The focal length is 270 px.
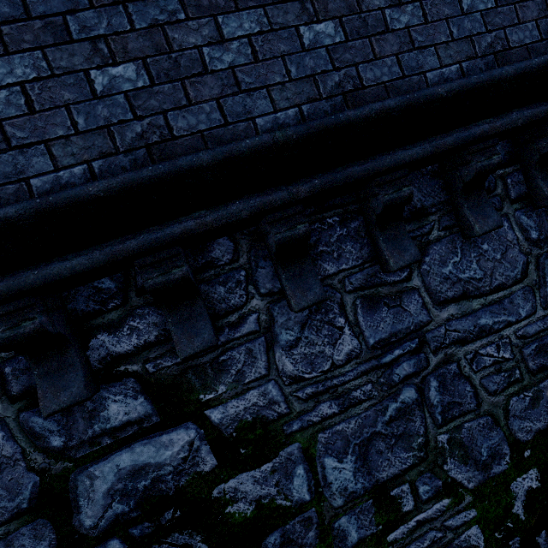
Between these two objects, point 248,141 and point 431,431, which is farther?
point 431,431

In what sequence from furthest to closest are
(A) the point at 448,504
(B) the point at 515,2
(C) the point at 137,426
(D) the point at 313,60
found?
(A) the point at 448,504 > (B) the point at 515,2 > (C) the point at 137,426 > (D) the point at 313,60

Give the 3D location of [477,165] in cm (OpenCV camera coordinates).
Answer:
(185, -99, 250)

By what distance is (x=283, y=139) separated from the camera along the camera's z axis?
6.42ft

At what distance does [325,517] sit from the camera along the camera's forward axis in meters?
2.56

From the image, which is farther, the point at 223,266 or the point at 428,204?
the point at 428,204

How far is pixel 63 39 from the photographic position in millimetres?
1748

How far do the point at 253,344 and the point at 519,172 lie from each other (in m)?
3.45

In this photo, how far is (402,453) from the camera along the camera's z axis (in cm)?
272

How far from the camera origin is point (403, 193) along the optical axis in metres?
2.35

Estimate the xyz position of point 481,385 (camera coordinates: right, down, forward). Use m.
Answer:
(2.20, 1.19, 2.91)

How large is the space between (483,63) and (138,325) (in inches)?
145

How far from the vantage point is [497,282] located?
117 inches

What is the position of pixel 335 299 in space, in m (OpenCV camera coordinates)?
(0.58, 0.24, 2.61)

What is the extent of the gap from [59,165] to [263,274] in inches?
63.7

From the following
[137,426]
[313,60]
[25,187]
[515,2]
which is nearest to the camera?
[25,187]

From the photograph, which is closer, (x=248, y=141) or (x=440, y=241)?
(x=248, y=141)

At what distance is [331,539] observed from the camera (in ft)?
8.43

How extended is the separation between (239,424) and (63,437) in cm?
138

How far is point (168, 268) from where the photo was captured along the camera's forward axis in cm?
198

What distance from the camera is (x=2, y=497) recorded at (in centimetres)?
208

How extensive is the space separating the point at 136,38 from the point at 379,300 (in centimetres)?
281

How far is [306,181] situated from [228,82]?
88 cm
